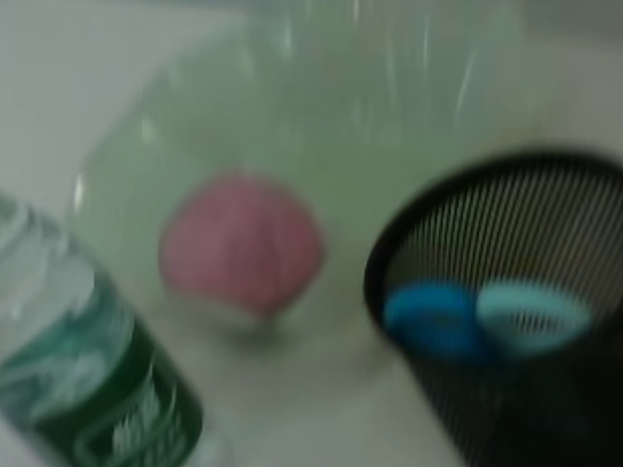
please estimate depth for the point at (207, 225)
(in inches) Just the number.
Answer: 18.6
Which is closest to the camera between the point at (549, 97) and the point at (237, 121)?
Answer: point at (549, 97)
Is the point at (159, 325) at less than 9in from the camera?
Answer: no
